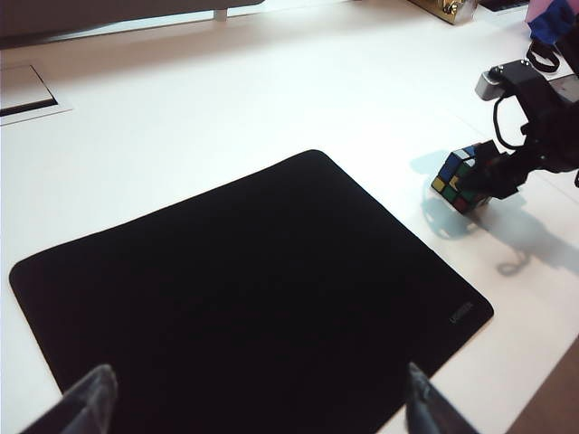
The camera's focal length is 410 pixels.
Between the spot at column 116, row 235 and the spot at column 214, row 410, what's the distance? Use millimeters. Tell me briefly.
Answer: Looks like 187 mm.
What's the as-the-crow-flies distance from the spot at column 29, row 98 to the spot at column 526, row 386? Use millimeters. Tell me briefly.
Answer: Close to 618 mm.
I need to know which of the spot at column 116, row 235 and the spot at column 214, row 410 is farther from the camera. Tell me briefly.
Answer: The spot at column 116, row 235 is the more distant one.
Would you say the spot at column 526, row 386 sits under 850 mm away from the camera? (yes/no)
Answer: yes
